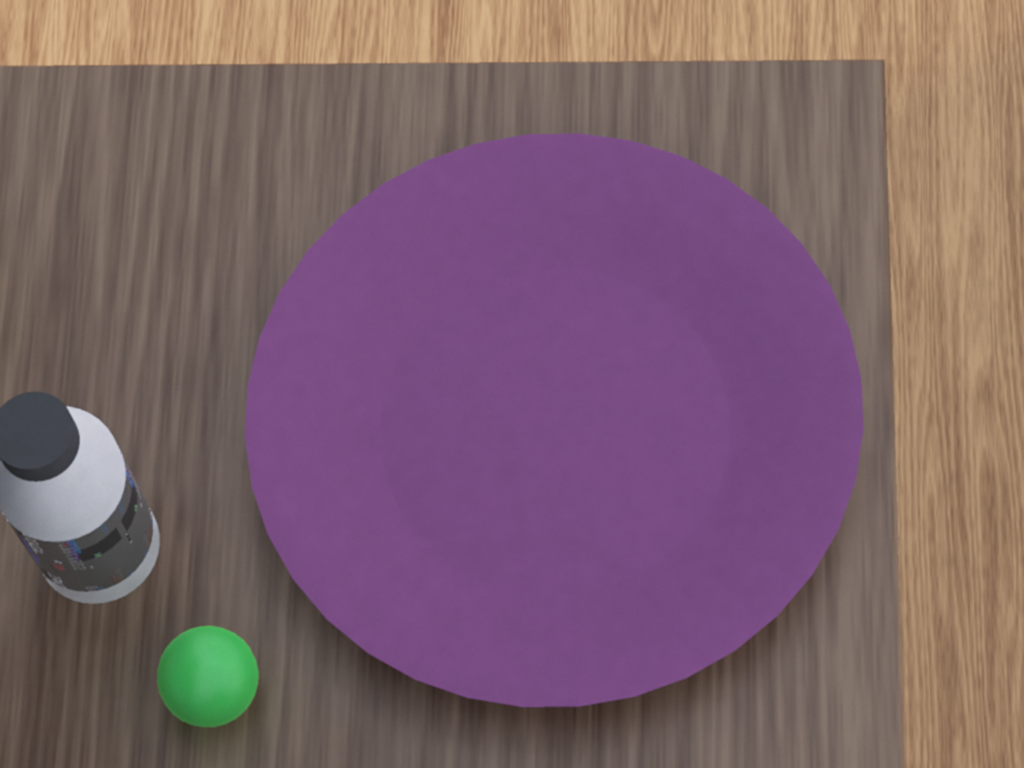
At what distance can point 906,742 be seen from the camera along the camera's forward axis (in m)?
2.013

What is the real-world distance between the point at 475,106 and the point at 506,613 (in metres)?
0.228

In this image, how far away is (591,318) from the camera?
1.163m

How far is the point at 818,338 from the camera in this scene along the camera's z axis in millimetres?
1136

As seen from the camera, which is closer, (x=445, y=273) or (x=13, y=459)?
(x=13, y=459)

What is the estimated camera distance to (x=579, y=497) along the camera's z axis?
113.4cm

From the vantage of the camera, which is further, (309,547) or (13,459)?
(309,547)

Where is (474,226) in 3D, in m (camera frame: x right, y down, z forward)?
(-0.015, -0.065, 1.173)

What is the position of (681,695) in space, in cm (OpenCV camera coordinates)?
(6.5, 12.0, 110.4)

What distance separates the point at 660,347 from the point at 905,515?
3.133ft

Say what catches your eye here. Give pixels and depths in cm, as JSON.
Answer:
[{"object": "ball", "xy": [207, 676], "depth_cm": 107.9}]

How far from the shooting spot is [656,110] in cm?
120.2

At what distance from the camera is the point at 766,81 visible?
1204 mm

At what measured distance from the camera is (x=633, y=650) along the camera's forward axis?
109.5cm

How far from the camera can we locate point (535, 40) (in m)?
2.247

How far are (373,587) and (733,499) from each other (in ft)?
0.478

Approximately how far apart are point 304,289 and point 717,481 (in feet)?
0.602

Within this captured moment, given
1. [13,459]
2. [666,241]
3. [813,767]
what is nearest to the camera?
[13,459]
